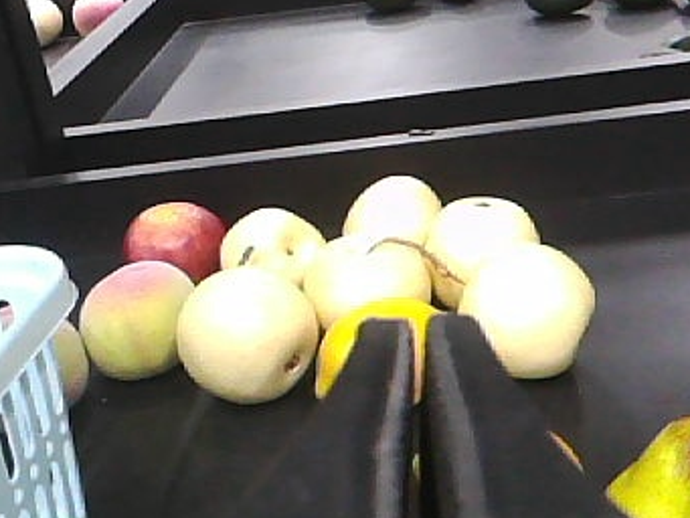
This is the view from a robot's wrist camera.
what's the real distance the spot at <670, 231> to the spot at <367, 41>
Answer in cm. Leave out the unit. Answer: 70.6
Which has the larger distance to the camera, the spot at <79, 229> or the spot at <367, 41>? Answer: spot at <367, 41>
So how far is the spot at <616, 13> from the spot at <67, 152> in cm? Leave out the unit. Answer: 76.8
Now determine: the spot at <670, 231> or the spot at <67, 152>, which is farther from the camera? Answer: spot at <67, 152>
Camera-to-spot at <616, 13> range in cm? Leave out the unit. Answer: 132.4
